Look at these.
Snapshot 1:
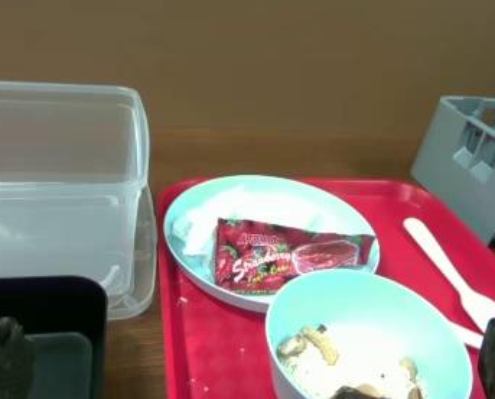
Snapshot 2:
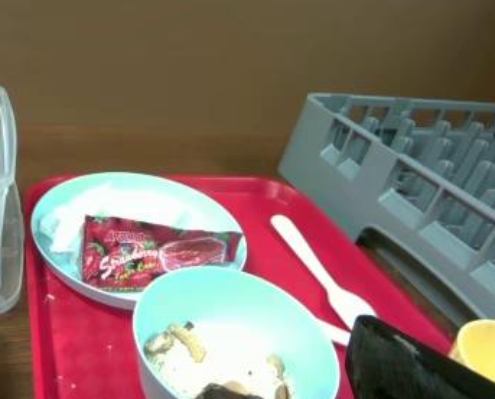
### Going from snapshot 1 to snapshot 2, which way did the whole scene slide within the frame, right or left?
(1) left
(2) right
1

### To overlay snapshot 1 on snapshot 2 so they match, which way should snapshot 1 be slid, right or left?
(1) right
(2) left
2

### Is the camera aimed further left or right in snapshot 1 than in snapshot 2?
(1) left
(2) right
1

